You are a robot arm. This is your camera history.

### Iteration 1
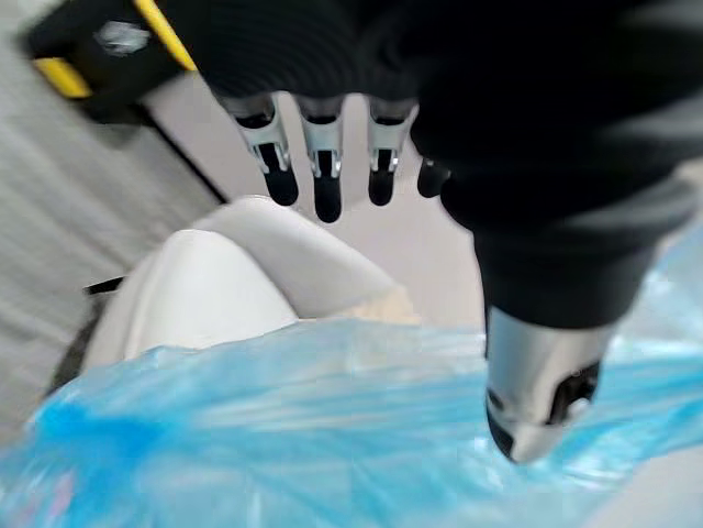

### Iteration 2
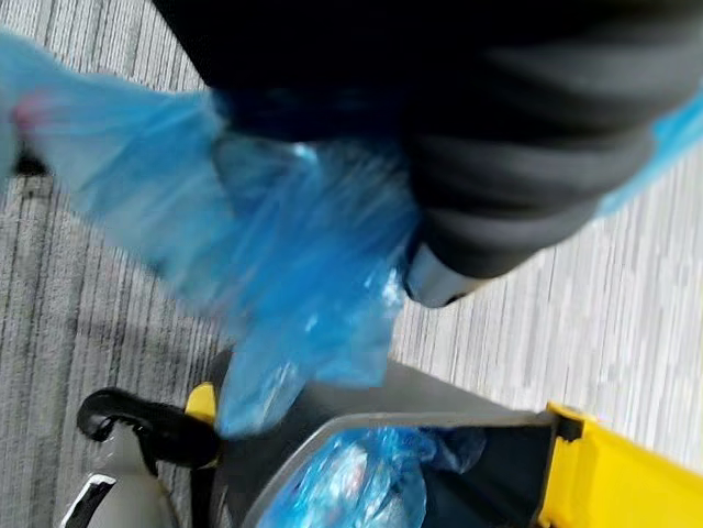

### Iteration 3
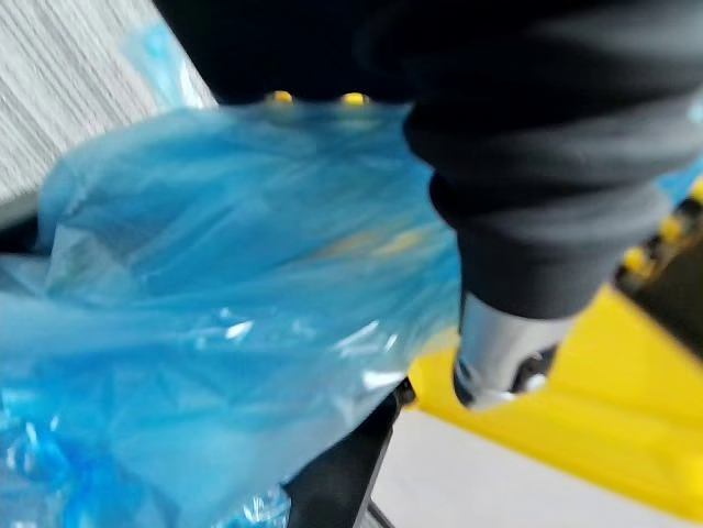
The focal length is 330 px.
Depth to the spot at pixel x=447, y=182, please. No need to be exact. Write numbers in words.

ten centimetres

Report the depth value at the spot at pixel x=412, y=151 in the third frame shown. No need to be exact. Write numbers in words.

twelve centimetres

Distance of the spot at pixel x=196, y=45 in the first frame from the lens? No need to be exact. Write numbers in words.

seven centimetres

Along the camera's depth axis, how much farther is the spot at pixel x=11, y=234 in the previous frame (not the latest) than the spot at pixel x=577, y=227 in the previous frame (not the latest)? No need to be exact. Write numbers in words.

thirty-four centimetres

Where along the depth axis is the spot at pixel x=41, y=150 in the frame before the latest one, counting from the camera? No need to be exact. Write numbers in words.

twelve centimetres

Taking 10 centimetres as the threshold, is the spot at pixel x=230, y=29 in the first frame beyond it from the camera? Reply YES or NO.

NO

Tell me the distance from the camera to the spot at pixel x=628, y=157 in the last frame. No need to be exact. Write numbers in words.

ten centimetres

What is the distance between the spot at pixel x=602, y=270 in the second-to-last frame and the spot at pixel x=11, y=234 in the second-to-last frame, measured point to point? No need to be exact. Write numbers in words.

one hundred thirty-six centimetres

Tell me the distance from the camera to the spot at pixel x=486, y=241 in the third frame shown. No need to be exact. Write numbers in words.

ten centimetres

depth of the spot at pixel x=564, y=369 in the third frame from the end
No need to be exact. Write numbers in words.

six centimetres

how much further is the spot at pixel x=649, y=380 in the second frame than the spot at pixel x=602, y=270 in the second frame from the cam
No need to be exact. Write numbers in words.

nineteen centimetres

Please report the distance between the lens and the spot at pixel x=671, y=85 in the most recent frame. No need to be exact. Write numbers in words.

nine centimetres

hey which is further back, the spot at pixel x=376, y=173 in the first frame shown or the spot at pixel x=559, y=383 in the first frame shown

the spot at pixel x=376, y=173 in the first frame shown

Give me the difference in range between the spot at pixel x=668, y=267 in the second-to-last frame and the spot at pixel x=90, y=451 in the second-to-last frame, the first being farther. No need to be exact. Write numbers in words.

eighty-three centimetres

